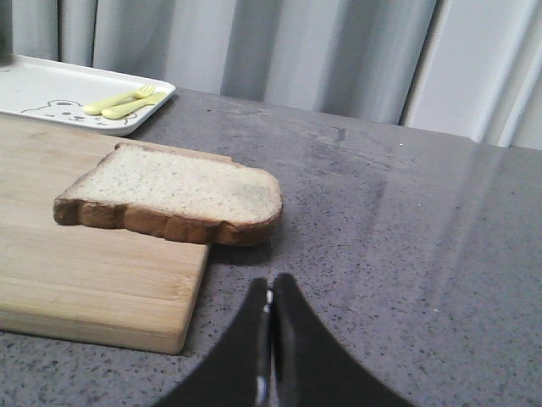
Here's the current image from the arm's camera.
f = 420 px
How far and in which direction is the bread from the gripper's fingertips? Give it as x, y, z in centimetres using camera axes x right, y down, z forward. (-6.7, -3.1, 16.7)
